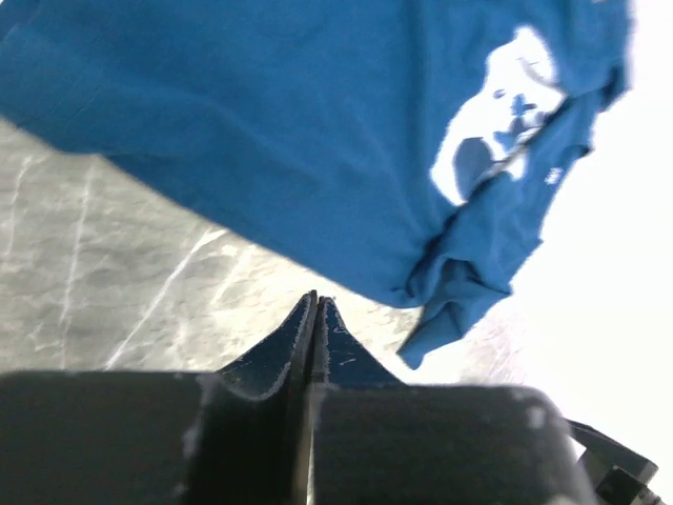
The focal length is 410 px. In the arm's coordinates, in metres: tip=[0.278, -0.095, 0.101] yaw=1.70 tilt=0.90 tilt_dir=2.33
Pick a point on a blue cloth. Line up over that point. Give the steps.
Blue cloth: pixel (328, 128)
Spot straight below the gripper: (196, 239)
Gap right in the image ≈ 0.085 m
Gap up in the image ≈ 0.048 m
Image right, in the arm's axes = (cos(yaw), sin(yaw)) = (cos(1.70), sin(1.70)) = (-0.129, 0.992)
Image up, in the arm's axes = (-sin(yaw), cos(yaw)) = (-0.992, -0.129)
Move = gap right · image right + gap up · image up = 0.085 · (-0.129, 0.992) + 0.048 · (-0.992, -0.129) = (-0.059, 0.078) m
New position = tip + move = (0.278, -0.095) + (-0.059, 0.078) = (0.219, -0.017) m
Length of the move = √((-0.059)² + 0.078²) = 0.098 m
Already lined up (within 0.02 m)? 0.098 ≥ 0.02, so no
